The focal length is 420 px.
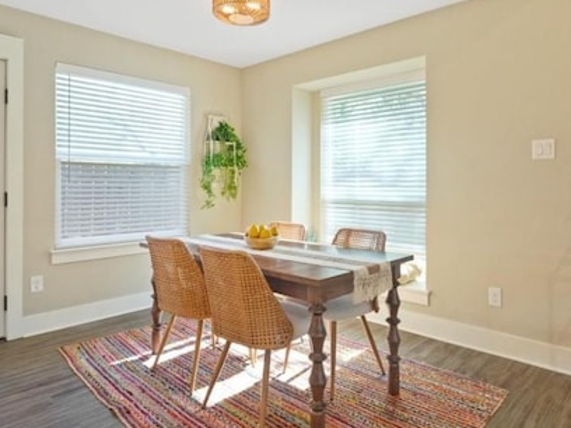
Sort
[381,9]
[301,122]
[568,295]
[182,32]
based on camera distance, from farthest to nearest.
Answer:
[301,122] → [182,32] → [381,9] → [568,295]

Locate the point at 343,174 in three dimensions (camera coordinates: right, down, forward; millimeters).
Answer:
(580, -399, 4086)

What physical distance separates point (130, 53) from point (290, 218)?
82.7 inches

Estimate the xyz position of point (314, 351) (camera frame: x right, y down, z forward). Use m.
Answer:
(0.13, 0.60, 1.91)

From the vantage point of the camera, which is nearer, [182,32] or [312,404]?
[312,404]

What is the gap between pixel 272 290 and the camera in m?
2.06

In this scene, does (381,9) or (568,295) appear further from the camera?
(381,9)

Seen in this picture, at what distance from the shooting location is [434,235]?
10.2 ft

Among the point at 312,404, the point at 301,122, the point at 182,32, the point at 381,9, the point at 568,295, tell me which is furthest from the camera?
the point at 301,122

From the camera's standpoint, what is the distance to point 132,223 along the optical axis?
3941 mm

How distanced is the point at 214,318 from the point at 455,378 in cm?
145

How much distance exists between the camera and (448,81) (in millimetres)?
2929

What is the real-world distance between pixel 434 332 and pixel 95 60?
3496 millimetres

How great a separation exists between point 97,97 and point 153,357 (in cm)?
220

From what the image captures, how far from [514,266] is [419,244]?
2.98 feet

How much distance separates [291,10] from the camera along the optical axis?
119 inches

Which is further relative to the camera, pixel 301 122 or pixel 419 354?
pixel 301 122

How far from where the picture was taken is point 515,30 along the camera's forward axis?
2.55 metres

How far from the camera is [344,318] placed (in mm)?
2271

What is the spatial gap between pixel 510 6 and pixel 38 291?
397 centimetres

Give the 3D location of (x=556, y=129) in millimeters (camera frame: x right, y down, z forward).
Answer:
(1661, -519, 2428)

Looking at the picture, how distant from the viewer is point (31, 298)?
340 cm

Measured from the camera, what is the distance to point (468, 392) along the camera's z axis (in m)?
2.31
